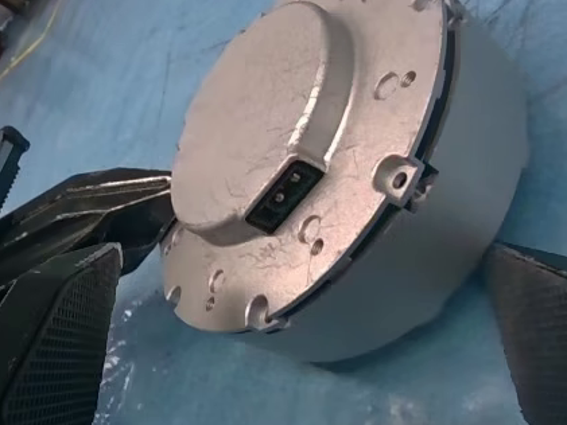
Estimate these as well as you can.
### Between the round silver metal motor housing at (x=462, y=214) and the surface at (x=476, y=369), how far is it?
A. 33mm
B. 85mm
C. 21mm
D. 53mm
A. 33mm

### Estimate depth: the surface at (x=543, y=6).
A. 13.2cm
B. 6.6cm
A. 13.2cm

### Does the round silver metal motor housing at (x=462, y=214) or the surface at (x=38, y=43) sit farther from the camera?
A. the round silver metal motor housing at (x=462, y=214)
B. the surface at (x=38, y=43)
B. the surface at (x=38, y=43)

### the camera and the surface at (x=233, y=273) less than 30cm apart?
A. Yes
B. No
A. Yes

